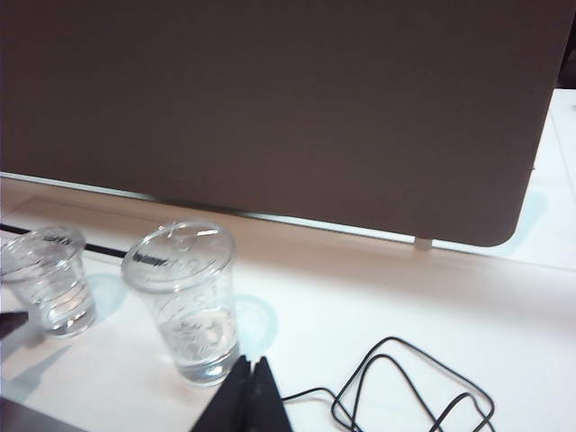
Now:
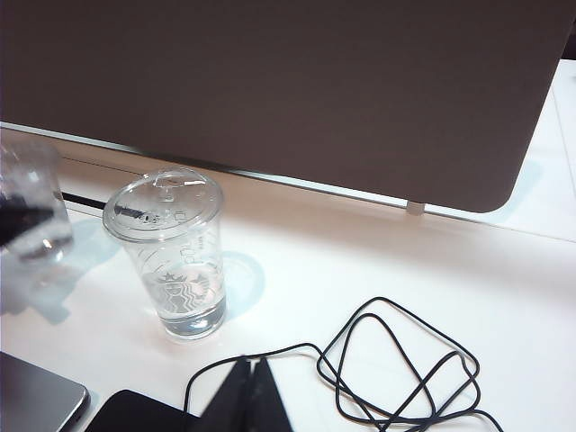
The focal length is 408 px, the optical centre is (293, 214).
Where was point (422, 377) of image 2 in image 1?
[436, 418]
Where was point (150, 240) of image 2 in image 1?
[166, 292]
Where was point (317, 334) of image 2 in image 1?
[330, 377]
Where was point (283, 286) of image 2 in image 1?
[296, 328]
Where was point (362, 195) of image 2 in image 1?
[369, 233]
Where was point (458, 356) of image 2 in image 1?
[471, 397]
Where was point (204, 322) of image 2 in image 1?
[219, 369]
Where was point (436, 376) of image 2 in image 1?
[450, 417]
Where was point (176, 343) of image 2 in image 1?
[192, 391]
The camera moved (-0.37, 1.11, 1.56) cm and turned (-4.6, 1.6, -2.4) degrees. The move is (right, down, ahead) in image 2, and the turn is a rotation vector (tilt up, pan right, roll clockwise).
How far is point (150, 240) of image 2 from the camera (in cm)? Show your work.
In image 1: (166, 292)
Lens distortion: small
Without the rotation = (166, 292) rotated by (4.6, -1.6, 2.4) degrees = (152, 253)
Disparity in y = 253 − 240 = 13 px
Pixels from centre = 253 − 214 = 39 px
Depth = (focal length × move down − pixels from centre × move ahead) ÷ disparity = (408 × 1.11 − 39 × 1.56) ÷ 13 = (452.88 − 60.84) ÷ 13 = 392.04 ÷ 13 = 30.2 cm
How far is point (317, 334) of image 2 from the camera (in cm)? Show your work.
In image 1: (330, 377)
Lens distortion: small
Without the rotation = (330, 377) rotated by (4.6, -1.6, 2.4) degrees = (312, 341)
Disparity in y = 341 − 334 = 7 px, too small to triangulate
Depth by eye ≈ 40.4 cm
